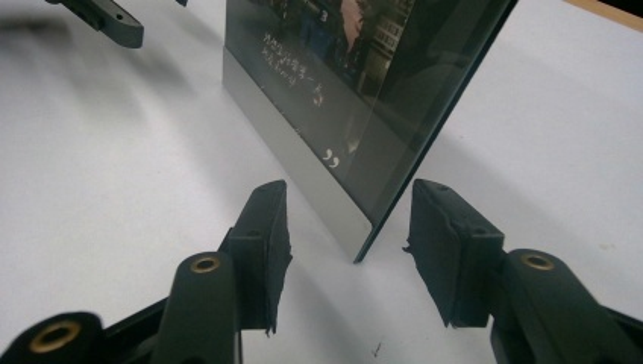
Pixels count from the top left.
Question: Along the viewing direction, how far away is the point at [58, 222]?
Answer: approx. 0.16 m

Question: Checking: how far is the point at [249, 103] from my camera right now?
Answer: approx. 0.20 m

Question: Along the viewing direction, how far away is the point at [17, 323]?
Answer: approx. 0.13 m

